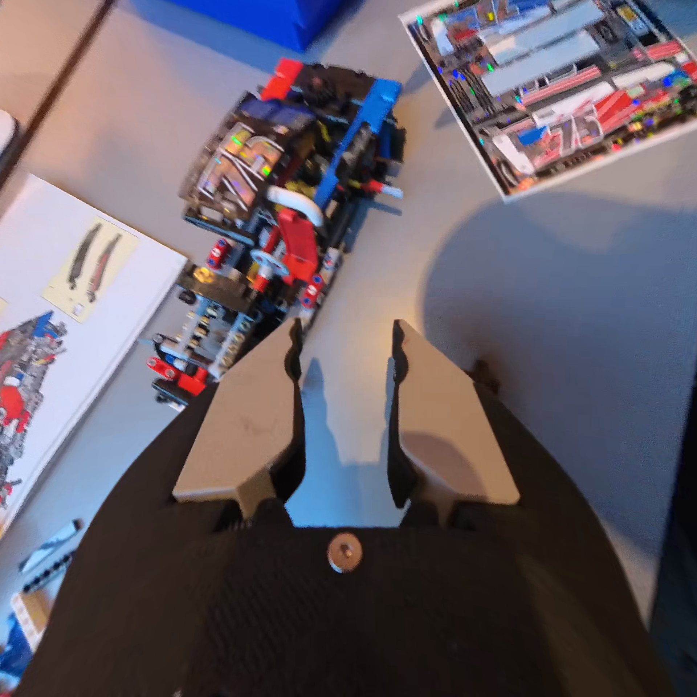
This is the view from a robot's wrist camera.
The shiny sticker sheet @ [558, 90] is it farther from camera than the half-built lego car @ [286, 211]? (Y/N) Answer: Y
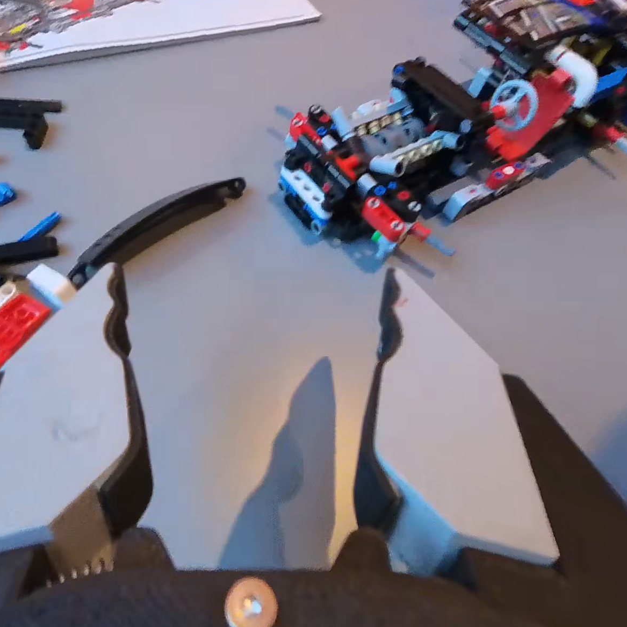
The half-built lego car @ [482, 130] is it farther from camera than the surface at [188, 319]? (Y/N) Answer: Y
